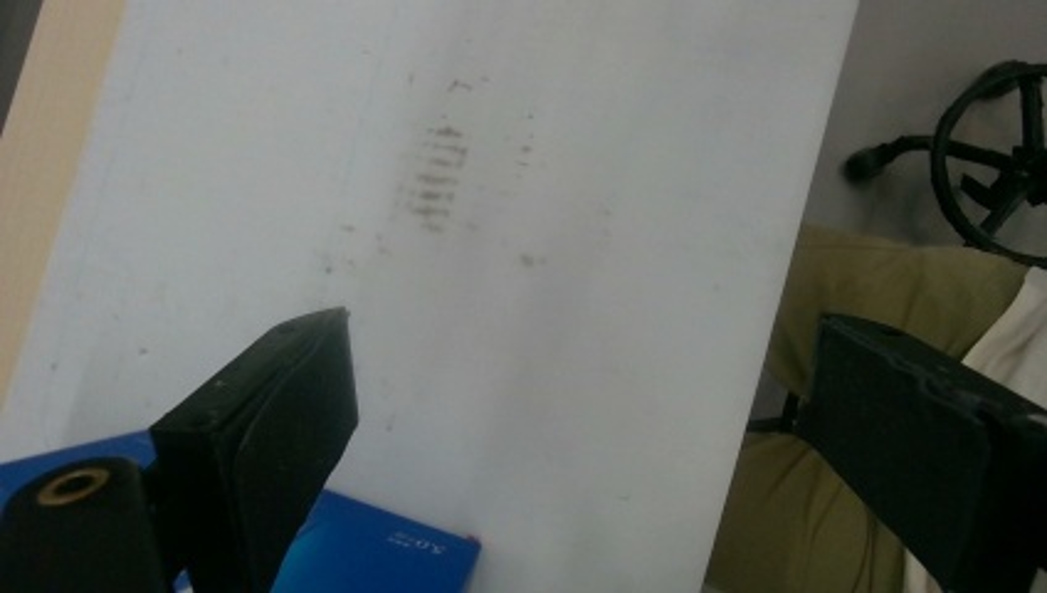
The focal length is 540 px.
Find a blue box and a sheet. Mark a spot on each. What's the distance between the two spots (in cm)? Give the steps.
Blue box: pixel (371, 557), depth: about 29.9 cm
Sheet: pixel (593, 223), depth: about 35.5 cm
Difference across the image: about 23.5 cm
Depth difference = 35.5 - 29.9 = 5.6 cm
Total distance = sqrt(difference across the image^2 + depth difference^2) = sqrt(23.5^2 + 5.6^2) = 24.2 cm
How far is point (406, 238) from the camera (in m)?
0.366
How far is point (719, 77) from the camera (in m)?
0.353
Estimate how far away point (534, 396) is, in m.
0.352
